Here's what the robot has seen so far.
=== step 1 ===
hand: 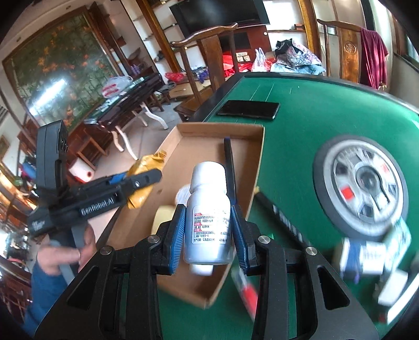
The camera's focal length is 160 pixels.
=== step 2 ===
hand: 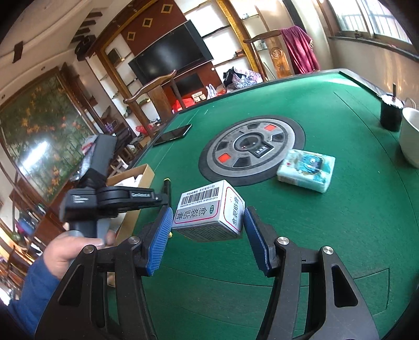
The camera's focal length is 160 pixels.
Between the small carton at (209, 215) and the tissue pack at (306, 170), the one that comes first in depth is the small carton.
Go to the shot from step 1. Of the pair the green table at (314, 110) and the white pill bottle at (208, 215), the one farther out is the green table.
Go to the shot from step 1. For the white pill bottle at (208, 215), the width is 1.2 inches.
